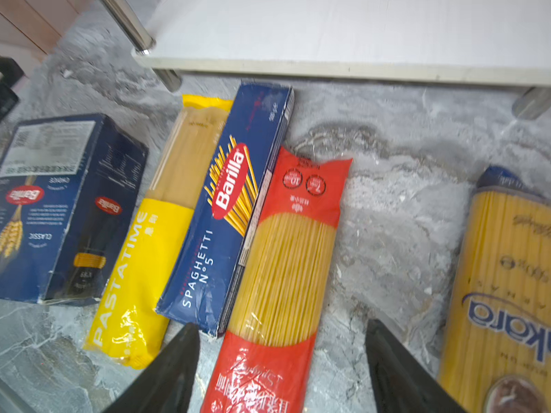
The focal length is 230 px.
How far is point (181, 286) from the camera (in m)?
0.220
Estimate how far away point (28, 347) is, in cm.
27.0
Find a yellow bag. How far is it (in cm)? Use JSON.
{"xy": [126, 333], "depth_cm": 22.3}
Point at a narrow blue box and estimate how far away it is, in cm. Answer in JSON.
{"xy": [199, 293], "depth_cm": 21.3}
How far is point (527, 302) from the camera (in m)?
0.174
